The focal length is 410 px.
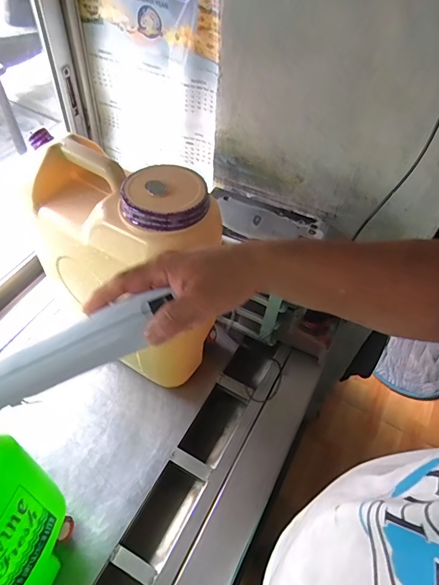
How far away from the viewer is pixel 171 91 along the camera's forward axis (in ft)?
2.523

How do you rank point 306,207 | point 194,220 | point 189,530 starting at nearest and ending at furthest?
point 194,220 → point 189,530 → point 306,207

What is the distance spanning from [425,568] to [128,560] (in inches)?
20.13

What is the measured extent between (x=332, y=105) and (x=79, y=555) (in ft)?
2.580

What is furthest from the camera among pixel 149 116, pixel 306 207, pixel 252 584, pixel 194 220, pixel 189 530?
pixel 252 584

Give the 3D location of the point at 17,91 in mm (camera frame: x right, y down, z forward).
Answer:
(-950, -945, 1903)

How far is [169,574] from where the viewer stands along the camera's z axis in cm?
64.1

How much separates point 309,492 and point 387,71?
1.115 metres

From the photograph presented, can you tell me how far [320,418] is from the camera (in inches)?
50.05

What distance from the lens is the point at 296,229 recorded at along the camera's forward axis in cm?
73.3

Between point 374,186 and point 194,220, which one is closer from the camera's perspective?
point 194,220

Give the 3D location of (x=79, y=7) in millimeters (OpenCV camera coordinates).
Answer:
(-259, -526, 748)

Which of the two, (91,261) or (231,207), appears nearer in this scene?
(91,261)

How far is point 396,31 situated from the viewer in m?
0.502

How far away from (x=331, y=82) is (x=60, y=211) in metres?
0.434

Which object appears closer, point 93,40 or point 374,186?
point 374,186

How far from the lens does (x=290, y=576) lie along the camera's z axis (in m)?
0.343

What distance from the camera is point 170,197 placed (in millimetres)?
517

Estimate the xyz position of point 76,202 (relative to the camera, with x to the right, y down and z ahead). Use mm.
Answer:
(-211, -132, 600)

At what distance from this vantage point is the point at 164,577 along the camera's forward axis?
63.7 cm

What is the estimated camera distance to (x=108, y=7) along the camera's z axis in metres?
0.728

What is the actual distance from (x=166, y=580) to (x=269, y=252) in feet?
1.903

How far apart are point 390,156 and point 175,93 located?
0.410 m
